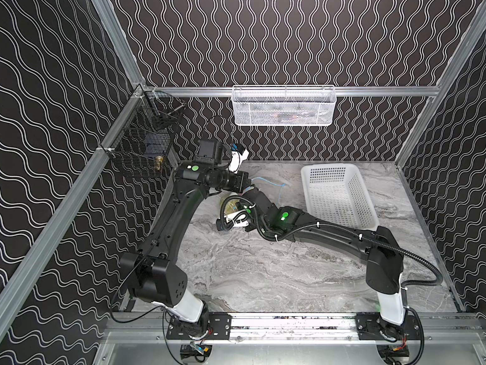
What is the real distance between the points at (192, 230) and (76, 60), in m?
0.660
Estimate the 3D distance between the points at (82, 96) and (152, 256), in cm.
54.8
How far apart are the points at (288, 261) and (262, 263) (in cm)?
10.1
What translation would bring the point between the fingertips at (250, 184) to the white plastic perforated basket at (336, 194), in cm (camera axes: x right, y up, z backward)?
36.9, -4.3, -30.2
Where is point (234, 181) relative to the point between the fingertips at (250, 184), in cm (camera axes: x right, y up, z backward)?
-3.8, 0.7, 10.3
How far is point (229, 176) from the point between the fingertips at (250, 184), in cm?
12.9
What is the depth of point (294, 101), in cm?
60.7
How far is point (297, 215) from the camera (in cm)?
59.4
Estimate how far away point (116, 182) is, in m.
0.807
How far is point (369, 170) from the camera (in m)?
1.198
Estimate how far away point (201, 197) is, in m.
0.544
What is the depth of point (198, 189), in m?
0.528
